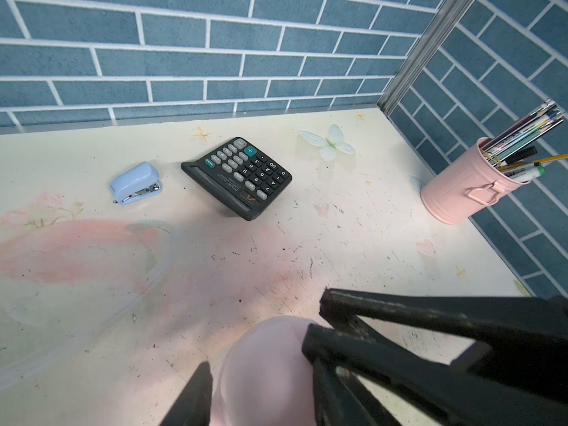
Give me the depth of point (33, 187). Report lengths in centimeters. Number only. 26.4
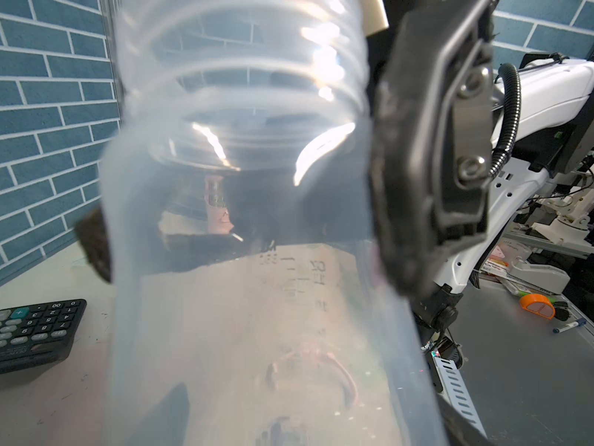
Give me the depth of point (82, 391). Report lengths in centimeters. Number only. 31.8
